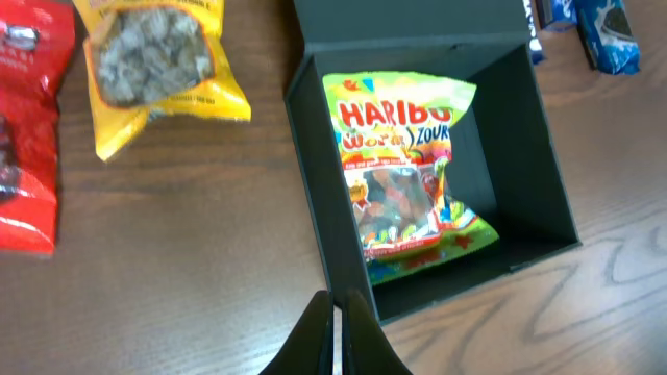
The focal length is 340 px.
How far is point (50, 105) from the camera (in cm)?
22.4
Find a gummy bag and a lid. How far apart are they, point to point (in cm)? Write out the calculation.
Gummy bag: at (156, 58), depth ~ 22.4 cm
Lid: at (344, 24), depth ~ 22.6 cm
Gap across the image ~ 12.7 cm
Depth gap = 22.6 - 22.4 = 0.2 cm
Total distance = sqrt(gap across the image**2 + depth gap**2) = sqrt(12.7**2 + 0.2**2) = 12.7 cm
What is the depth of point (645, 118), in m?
0.456
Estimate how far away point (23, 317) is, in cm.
21.6
